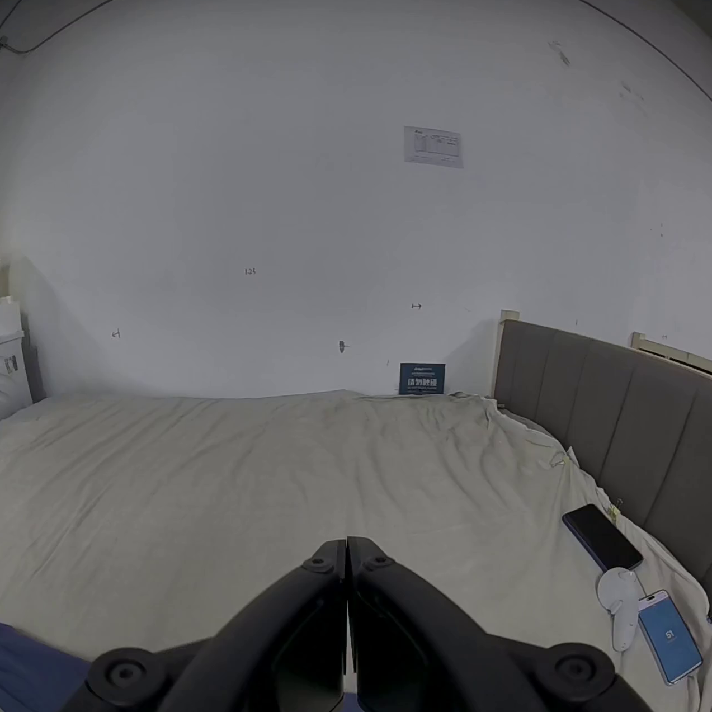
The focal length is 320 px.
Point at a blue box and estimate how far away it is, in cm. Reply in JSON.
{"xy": [416, 377], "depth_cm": 120.9}
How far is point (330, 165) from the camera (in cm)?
93.9
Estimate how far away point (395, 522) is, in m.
0.508
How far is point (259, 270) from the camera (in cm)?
106.2
